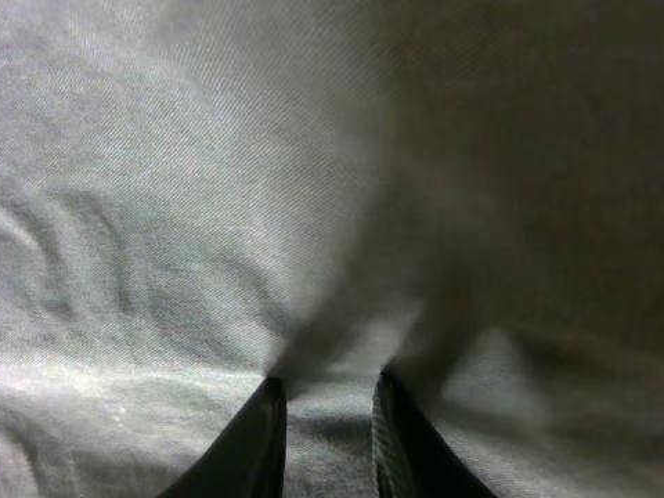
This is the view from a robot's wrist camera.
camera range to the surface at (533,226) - 7 centimeters.
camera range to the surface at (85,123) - 10 centimeters.
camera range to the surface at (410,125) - 7 centimeters.
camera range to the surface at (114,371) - 12 centimeters.
